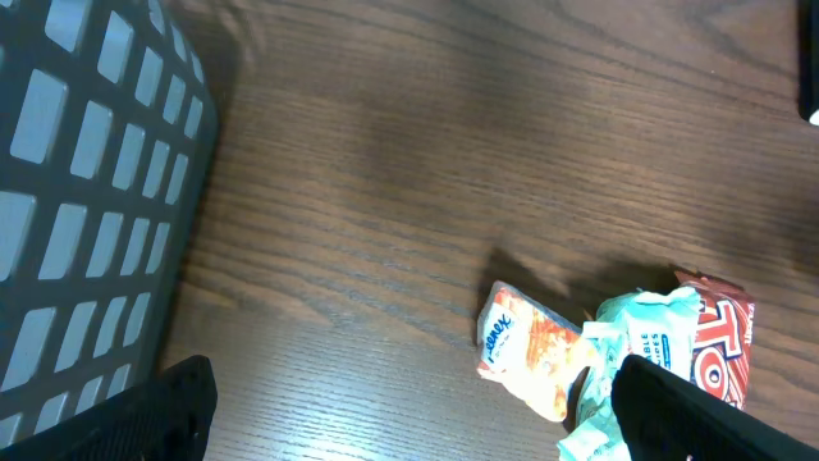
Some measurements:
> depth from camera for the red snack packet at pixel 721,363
The depth of the red snack packet at pixel 721,363 is 23.9 cm.
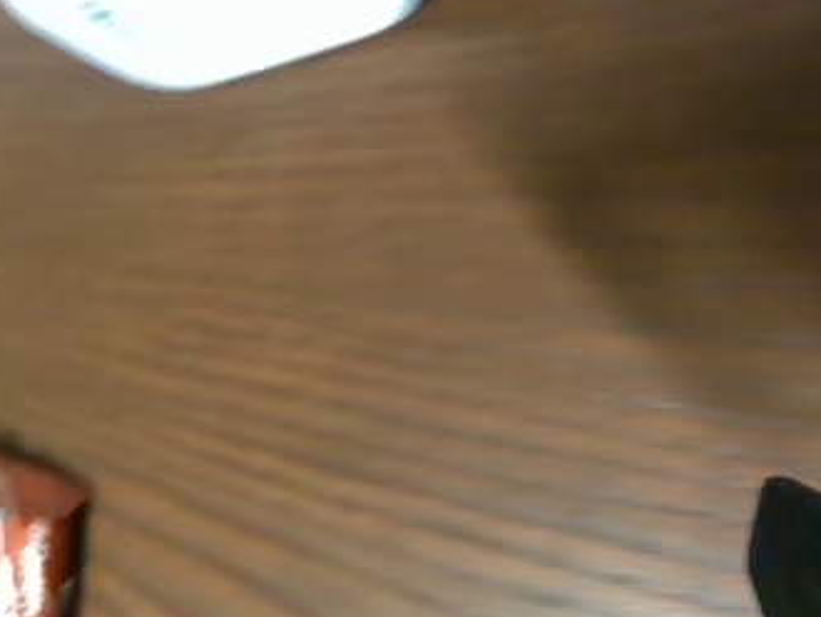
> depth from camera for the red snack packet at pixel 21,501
The depth of the red snack packet at pixel 21,501 is 23.8 cm.
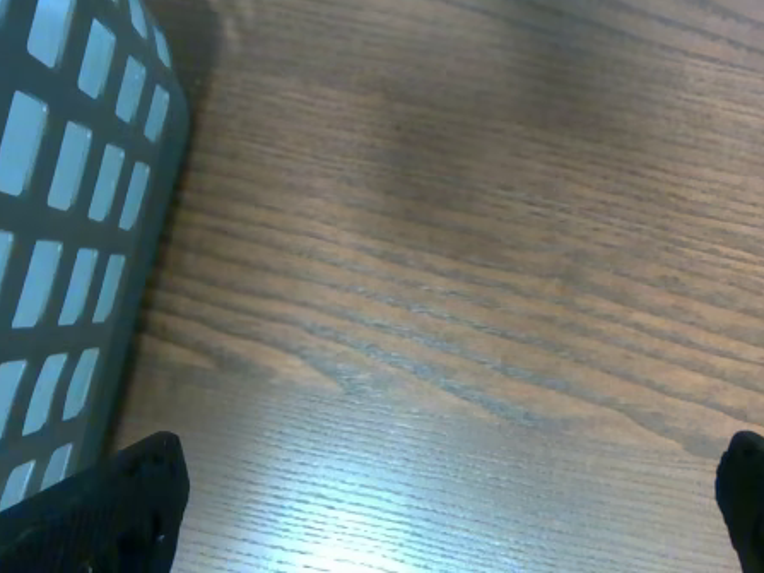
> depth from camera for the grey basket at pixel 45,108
The depth of the grey basket is 14.9 cm.
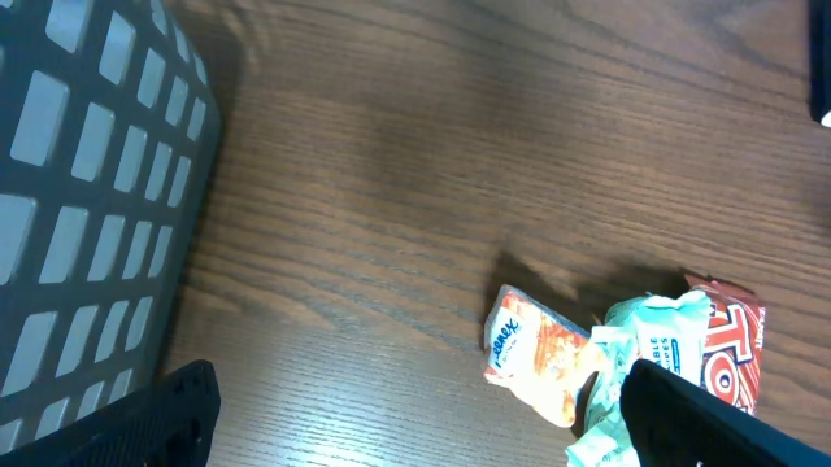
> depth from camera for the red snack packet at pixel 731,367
The depth of the red snack packet at pixel 731,367 is 23.9 cm.
